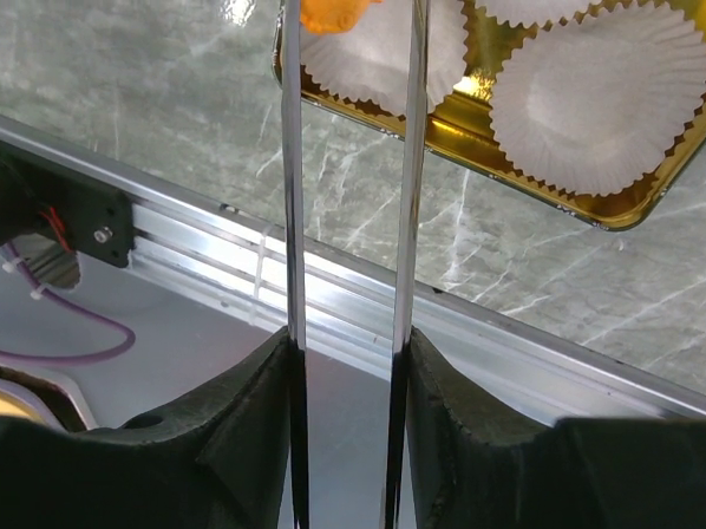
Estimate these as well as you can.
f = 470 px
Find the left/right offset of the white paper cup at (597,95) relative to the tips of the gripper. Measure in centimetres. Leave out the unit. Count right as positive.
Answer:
+11.0
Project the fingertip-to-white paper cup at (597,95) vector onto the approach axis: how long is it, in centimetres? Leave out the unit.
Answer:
11.9
